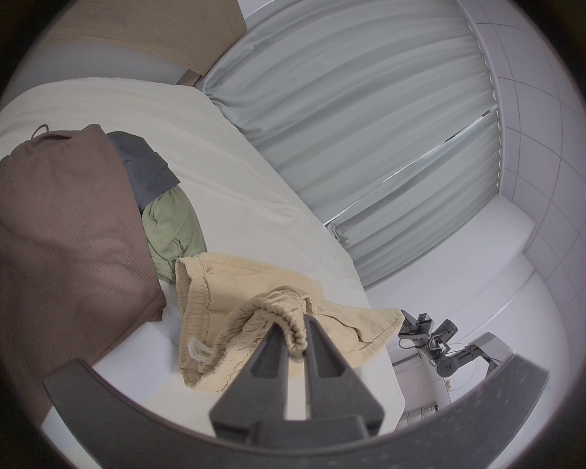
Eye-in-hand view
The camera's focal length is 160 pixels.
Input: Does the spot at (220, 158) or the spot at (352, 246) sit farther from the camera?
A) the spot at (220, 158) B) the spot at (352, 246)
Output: B
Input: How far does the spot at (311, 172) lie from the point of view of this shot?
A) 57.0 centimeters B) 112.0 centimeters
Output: B
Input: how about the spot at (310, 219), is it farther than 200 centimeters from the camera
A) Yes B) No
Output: B
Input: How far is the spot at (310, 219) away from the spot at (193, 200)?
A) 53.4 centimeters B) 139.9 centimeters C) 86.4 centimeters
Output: C
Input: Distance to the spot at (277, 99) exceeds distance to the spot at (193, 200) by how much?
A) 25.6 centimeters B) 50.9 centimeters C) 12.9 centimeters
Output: B
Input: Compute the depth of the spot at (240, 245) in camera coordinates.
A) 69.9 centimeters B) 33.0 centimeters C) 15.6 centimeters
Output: B
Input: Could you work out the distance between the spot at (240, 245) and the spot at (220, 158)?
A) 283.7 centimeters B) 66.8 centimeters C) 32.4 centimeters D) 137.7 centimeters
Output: C
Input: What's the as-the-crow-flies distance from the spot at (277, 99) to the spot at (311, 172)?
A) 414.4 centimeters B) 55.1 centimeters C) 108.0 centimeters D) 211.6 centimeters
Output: B
